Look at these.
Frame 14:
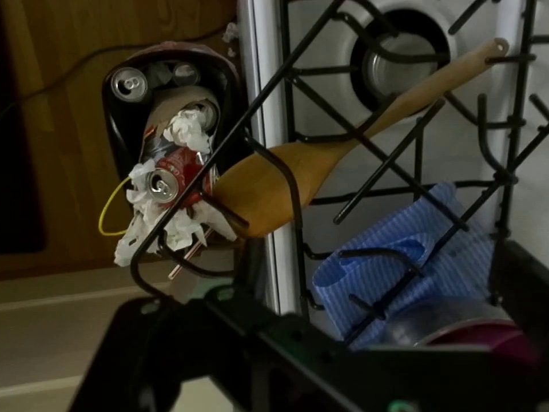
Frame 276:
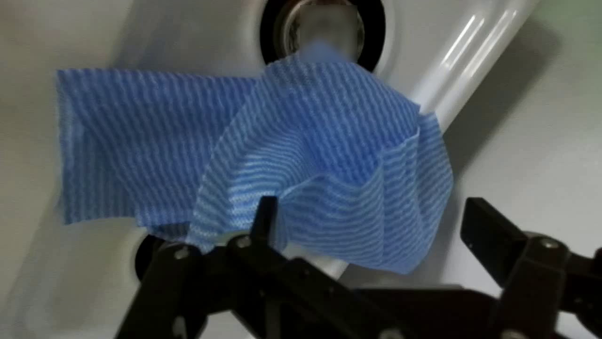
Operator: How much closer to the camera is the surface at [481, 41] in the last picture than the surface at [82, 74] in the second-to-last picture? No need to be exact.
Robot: 94 centimetres.
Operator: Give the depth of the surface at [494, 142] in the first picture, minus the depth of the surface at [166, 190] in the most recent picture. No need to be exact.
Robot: 15 centimetres.
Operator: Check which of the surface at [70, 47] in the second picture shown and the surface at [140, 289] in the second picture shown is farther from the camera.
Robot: The surface at [70, 47] in the second picture shown.
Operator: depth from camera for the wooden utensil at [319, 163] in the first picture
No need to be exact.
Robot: 38 centimetres.
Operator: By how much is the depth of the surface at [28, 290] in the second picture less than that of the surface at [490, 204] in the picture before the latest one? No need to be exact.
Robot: 16 centimetres.
